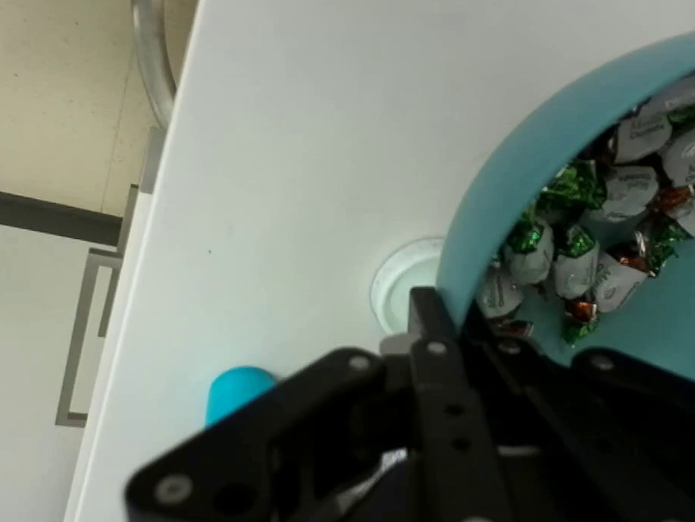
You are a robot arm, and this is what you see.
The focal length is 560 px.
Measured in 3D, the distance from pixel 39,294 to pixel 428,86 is 88.5cm.
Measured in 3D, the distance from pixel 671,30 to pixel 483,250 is 39.1cm.
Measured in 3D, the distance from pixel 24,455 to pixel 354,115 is 66.4cm.
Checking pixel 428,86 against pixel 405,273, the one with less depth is pixel 428,86.
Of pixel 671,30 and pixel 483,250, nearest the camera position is pixel 483,250.
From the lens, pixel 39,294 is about 100.4cm away.
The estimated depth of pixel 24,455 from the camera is 73.8cm.
